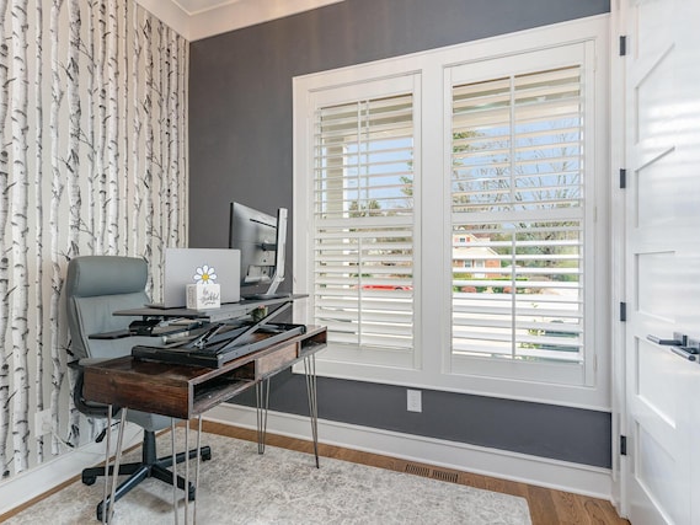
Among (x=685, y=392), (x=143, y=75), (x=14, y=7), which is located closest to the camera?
(x=685, y=392)

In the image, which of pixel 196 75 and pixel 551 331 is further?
pixel 196 75

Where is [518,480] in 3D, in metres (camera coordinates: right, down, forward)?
(0.96, 1.25, 2.17)

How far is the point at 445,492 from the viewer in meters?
2.03

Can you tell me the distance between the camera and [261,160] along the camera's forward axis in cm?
279

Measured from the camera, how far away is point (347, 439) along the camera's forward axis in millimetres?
2529

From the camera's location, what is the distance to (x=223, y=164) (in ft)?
9.61

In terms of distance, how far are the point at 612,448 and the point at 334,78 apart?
109 inches

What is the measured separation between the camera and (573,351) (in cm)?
208

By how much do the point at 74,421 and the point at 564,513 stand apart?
2722 millimetres

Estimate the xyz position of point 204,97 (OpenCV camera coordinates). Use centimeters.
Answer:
(-119, -135, 299)

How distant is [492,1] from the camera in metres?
2.23

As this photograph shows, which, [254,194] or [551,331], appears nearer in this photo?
[551,331]

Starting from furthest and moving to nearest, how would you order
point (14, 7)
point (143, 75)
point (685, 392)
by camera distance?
point (143, 75) > point (14, 7) > point (685, 392)

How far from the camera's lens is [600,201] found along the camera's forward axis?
2031 mm

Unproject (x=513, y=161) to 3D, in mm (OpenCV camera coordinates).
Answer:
(936, -580, 2170)

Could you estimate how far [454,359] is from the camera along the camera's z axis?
7.57 feet

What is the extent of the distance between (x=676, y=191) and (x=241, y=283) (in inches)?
70.0

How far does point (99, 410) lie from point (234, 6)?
2.94 m

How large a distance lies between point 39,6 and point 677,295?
3.32 m

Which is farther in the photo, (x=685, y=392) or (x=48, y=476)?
(x=48, y=476)

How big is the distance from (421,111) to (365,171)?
1.66ft

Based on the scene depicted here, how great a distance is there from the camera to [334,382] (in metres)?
2.59
